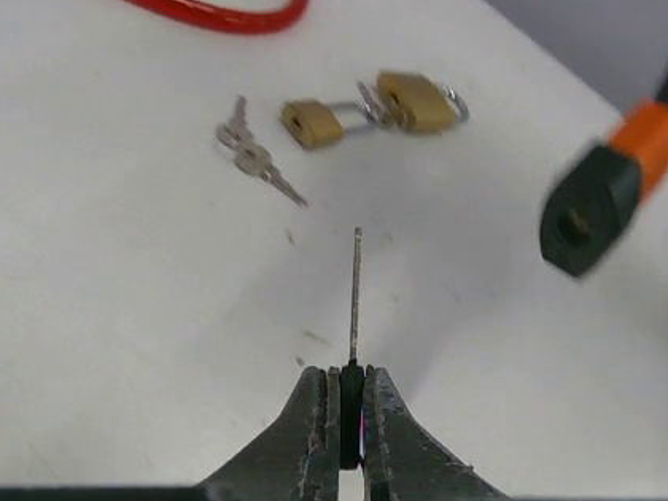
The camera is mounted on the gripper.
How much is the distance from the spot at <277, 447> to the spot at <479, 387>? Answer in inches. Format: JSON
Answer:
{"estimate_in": 9.3}
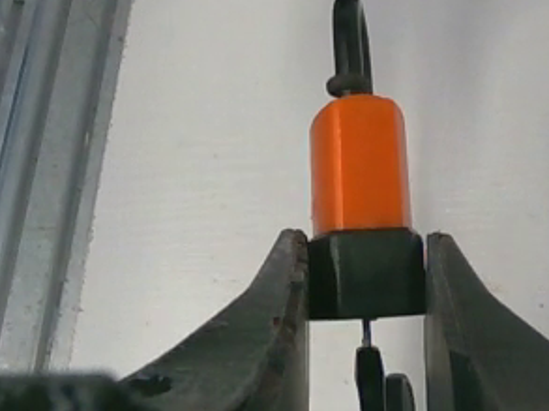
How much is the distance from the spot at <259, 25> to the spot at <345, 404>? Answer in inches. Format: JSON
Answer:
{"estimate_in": 8.4}
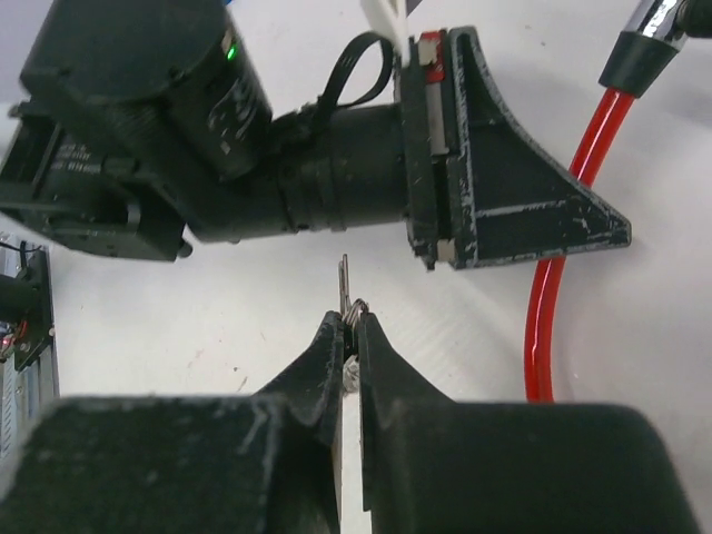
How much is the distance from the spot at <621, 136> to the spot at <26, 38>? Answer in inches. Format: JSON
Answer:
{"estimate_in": 33.0}
